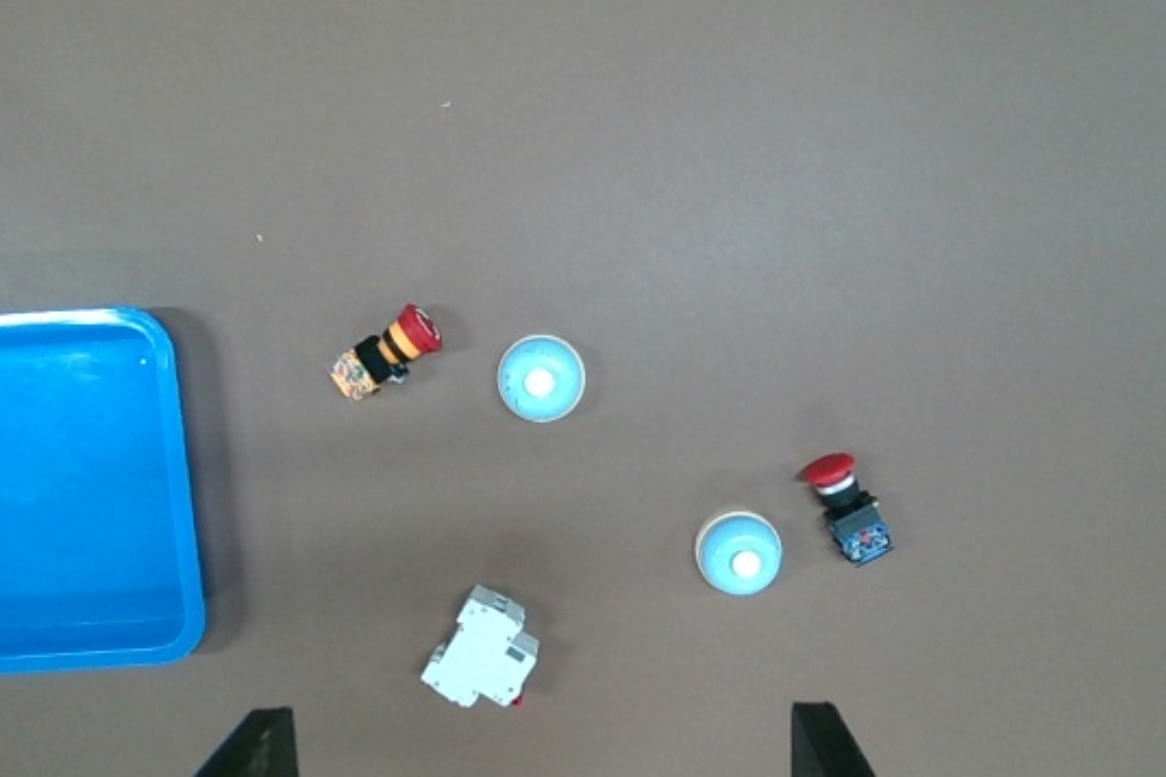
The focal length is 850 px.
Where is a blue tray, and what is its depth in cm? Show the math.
Pixel: (44, 499)
Edges: (32, 315), (52, 669)
Size in the image = sqrt((52 - 32)^2 + (669 - 315)^2) = 355 px
Physical size: about 26.0 cm
Distance = focal length * physical size / size in the image = 850 * 26.0 / 355 = 62.3 cm
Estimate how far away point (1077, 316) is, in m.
0.625
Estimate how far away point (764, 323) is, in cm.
62.5
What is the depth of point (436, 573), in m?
0.646
